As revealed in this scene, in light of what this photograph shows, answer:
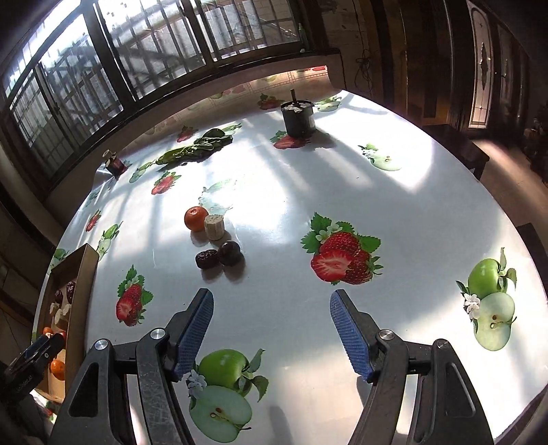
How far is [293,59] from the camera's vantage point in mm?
871

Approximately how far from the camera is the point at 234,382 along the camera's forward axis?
0.468 feet

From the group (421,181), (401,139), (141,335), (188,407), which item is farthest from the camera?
(401,139)

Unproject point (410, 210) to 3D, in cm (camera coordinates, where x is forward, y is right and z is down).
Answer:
(19.8, 15.7, -2.9)

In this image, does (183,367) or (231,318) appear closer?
(183,367)

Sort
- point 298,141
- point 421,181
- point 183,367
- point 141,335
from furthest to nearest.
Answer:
1. point 298,141
2. point 421,181
3. point 141,335
4. point 183,367

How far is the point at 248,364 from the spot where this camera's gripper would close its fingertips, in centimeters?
7.6

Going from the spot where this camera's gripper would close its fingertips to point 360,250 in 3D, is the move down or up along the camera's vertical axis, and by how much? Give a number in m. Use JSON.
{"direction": "up", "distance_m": 0.023}

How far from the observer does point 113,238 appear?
32.0 centimetres

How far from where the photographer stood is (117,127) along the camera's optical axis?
3.167 ft

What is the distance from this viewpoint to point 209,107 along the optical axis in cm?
52.5

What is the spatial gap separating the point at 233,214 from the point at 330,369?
0.680 ft

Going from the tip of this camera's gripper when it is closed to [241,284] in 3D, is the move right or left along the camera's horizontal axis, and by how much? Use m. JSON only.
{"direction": "left", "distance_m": 0.029}

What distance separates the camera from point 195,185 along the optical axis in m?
0.34

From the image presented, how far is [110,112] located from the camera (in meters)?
0.97

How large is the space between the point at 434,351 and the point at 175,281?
0.798ft

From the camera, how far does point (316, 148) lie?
12.46 inches

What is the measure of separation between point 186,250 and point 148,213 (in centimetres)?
15.0

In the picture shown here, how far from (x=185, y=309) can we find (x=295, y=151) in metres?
0.28

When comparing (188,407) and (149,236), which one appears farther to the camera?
(149,236)

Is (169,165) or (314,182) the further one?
(169,165)

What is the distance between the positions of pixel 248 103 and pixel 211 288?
0.54 m

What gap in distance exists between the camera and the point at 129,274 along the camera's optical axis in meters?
0.25

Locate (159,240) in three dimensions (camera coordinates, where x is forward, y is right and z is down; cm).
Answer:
(27.4, -16.1, 0.6)

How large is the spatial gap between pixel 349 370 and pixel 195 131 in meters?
0.65

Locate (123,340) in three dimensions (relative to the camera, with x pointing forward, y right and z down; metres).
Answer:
(0.186, -0.178, 0.127)

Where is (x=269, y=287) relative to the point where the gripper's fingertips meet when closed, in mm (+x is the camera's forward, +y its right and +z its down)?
(62, -2, 11)
